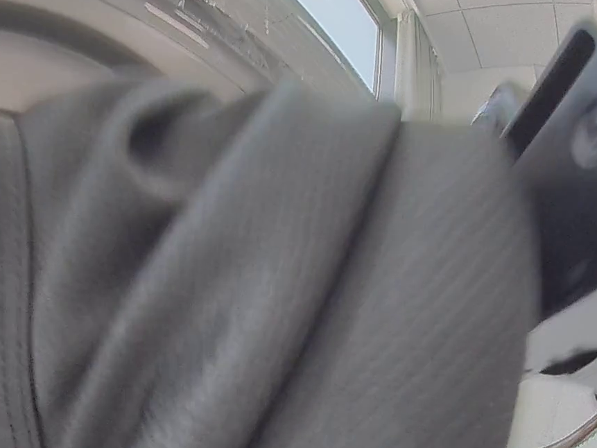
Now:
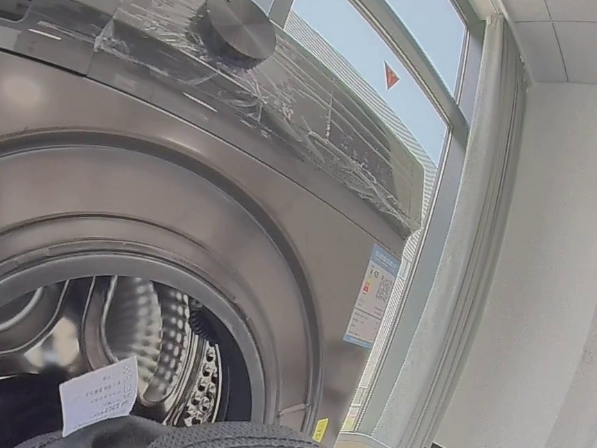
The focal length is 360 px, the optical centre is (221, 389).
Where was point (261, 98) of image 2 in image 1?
out of view
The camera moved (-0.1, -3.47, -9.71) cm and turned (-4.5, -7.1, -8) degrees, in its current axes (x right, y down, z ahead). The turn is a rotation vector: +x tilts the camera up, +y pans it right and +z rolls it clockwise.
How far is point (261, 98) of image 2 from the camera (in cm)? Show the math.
Match in image 1: out of view, so can't triangulate
Estimated depth ~ 20.9 cm
